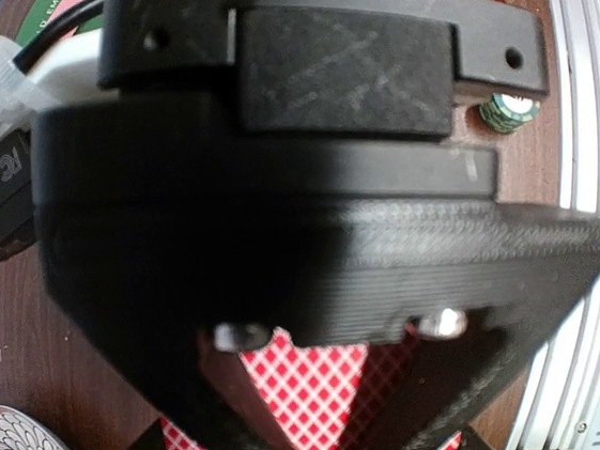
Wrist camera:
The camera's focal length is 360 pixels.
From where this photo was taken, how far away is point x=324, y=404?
2.5 in
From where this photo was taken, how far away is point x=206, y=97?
1.5 in
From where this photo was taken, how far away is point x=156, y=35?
1.5 in
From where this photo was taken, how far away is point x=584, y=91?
9.3 in
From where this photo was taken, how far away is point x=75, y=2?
11.7 in
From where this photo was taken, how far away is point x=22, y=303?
11.5 in
